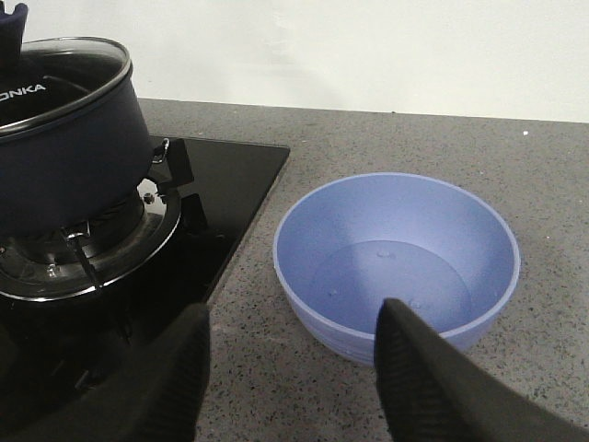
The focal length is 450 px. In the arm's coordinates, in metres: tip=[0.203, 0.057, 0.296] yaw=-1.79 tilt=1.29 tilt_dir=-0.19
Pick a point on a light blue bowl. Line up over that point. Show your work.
Light blue bowl: at (371, 238)
Spot straight below the gripper: below the image
Error right in the image ≈ 0.044 m
Error up in the image ≈ 0.198 m
Image right, in the arm's axes = (cos(yaw), sin(yaw)) = (cos(-1.79), sin(-1.79)) = (-0.217, -0.976)
Image up, in the arm's axes = (-sin(yaw), cos(yaw)) = (0.976, -0.217)
Move = error right * image right + error up * image up = 0.044 * (-0.217, -0.976) + 0.198 * (0.976, -0.217) = (0.184, -0.086) m
New position = tip + move = (0.203, 0.057) + (0.184, -0.086) = (0.387, -0.029) m
Distance to move = sqrt(0.184^2 + (-0.086)^2) = 0.203 m
Lined up already (within 0.02 m)? 0.203 >= 0.02, so no
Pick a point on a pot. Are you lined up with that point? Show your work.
Pot: at (76, 149)
Spot straight below the gripper: below the image
Error right in the image ≈ -0.152 m
Error up in the image ≈ 0.199 m
Image right, in the arm's axes = (cos(yaw), sin(yaw)) = (cos(-1.79), sin(-1.79)) = (-0.217, -0.976)
Image up, in the arm's axes = (-sin(yaw), cos(yaw)) = (0.976, -0.217)
Move = error right * image right + error up * image up = -0.152 * (-0.217, -0.976) + 0.199 * (0.976, -0.217) = (0.227, 0.105) m
New position = tip + move = (0.203, 0.057) + (0.227, 0.105) = (0.430, 0.162) m
Distance to move = sqrt(0.227^2 + 0.105^2) = 0.250 m
Lined up (within 0.02 m)? 0.250 >= 0.02, so no
